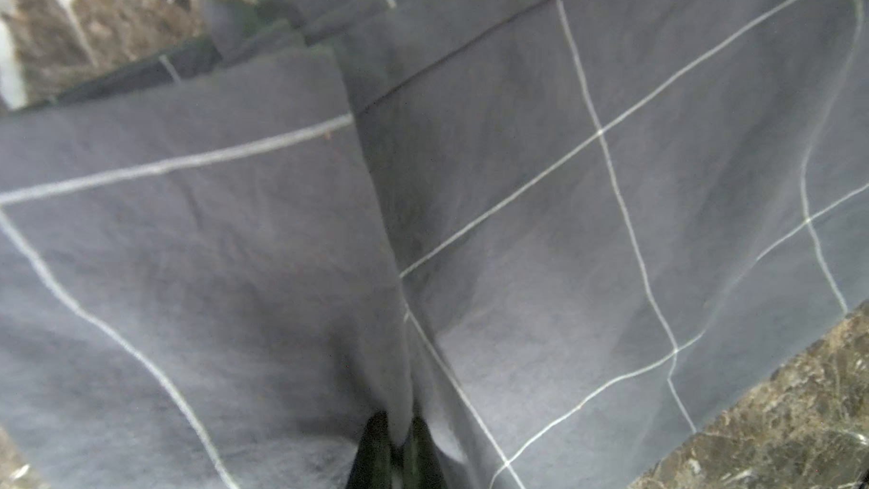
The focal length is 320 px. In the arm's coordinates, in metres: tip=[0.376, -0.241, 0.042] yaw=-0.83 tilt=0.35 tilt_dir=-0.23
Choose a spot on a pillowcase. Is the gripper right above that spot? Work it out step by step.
Pillowcase: at (597, 219)
Spot straight below the gripper: (404, 430)
Offset right in the picture ≈ 0.074 m
Offset up in the picture ≈ 0.054 m
Picture right, in the arm's axes = (cos(yaw), sin(yaw)) = (cos(-0.83), sin(-0.83)) = (0.675, -0.738)
Picture up, in the arm's axes = (-sin(yaw), cos(yaw)) = (0.738, 0.675)
Move = offset right · picture right + offset up · picture up = 0.074 · (0.675, -0.738) + 0.054 · (0.738, 0.675) = (0.090, -0.018) m
Target = tip + move = (0.376, -0.241) + (0.090, -0.018) = (0.466, -0.259) m
Distance to move = √(0.090² + (-0.018)²) = 0.092 m
Lined up (within 0.02 m)? 0.092 ≥ 0.02, so no
